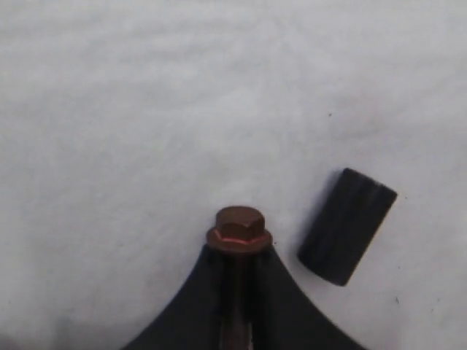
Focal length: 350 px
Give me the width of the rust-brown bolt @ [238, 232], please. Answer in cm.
around 1.9 centimeters
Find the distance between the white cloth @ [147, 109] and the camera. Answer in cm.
around 10.9 centimeters
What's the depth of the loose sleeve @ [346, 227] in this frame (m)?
around 0.111 meters
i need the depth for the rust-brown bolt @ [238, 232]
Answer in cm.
around 10.7 centimeters
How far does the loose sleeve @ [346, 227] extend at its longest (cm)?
around 3.5 centimeters
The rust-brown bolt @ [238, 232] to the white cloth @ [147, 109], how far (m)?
around 0.047 meters
